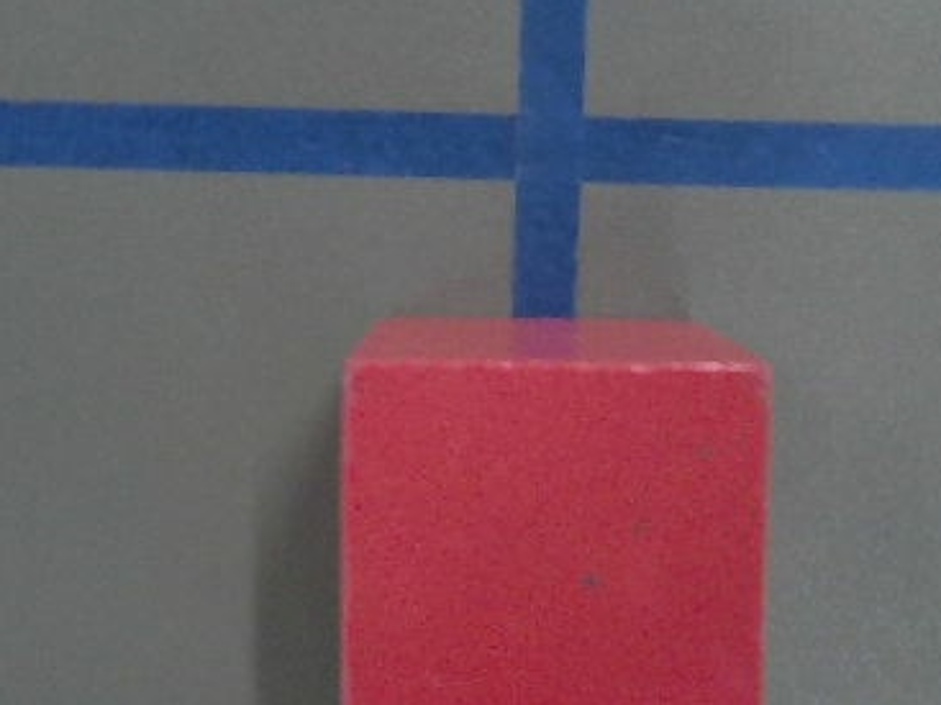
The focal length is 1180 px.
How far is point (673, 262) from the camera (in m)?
0.18
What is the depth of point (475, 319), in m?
0.18
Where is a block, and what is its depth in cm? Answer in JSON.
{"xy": [557, 478], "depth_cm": 13.8}
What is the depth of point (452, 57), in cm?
18.1
